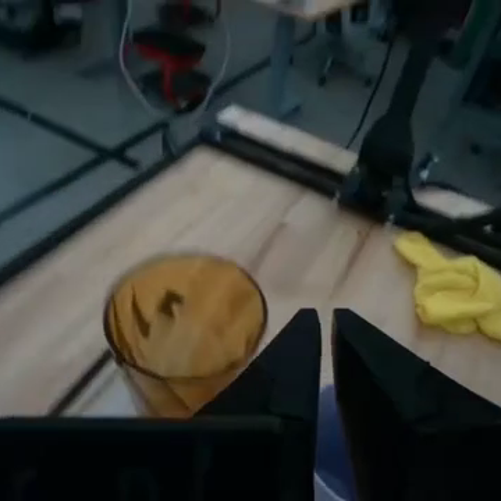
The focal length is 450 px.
- How far do I shift left or right to line up with the amber tumbler at 187,301 in cm?
- Left 7.1 centimeters.
- Along the approach direction, how far is the amber tumbler at 187,301 past the fingertips in cm?
- 15.8 centimeters.
